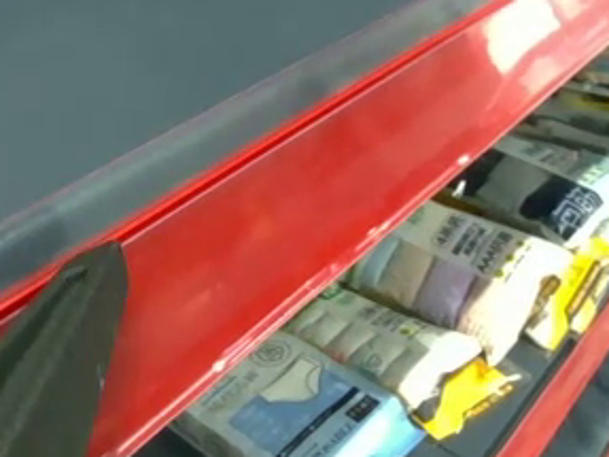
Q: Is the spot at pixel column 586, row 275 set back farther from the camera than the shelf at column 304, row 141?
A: Yes
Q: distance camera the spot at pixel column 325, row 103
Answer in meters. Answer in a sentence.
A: The camera sees the spot at pixel column 325, row 103 at a depth of 0.186 meters.
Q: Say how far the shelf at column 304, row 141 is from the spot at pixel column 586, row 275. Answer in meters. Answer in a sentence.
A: The distance separating the shelf at column 304, row 141 and the spot at pixel column 586, row 275 is roughly 0.563 meters.
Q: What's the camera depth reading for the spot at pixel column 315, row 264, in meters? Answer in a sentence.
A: The spot at pixel column 315, row 264 appears at a camera distance of 0.181 meters.
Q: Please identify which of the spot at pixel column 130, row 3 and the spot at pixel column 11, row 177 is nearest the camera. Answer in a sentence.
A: Measured from the camera, the closer of the spot at pixel column 130, row 3 and the spot at pixel column 11, row 177 is the spot at pixel column 11, row 177.
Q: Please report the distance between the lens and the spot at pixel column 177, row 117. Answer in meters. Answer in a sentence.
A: Looking through the camera, the spot at pixel column 177, row 117 is about 0.175 meters away.
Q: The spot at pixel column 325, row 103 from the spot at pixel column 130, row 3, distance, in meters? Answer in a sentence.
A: The direct distance between the spot at pixel column 325, row 103 and the spot at pixel column 130, row 3 works out to 0.091 meters.
